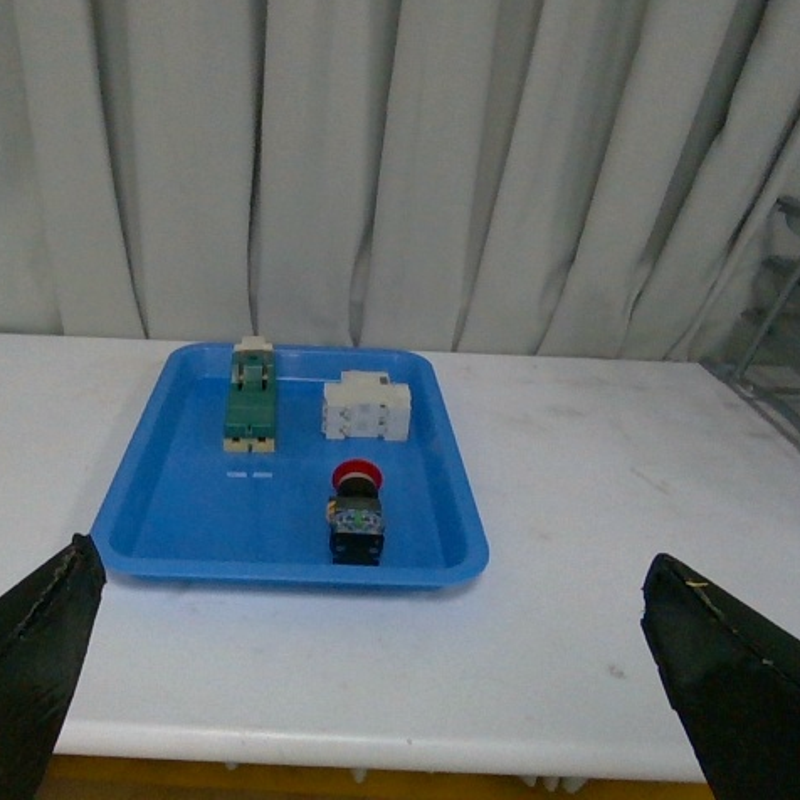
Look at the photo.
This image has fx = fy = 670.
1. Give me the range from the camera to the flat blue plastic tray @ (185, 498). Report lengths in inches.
Roughly 20.8 in.
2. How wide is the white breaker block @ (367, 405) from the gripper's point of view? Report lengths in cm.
Best guess: 7.7 cm.
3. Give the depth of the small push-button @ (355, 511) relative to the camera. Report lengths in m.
Looks like 0.461 m.
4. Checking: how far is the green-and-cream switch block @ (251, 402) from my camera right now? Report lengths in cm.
I'd estimate 59.9 cm.
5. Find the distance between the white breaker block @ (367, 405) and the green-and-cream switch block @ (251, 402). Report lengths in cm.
Around 10.3 cm, point to point.
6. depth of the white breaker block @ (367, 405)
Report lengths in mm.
Maybe 589 mm.
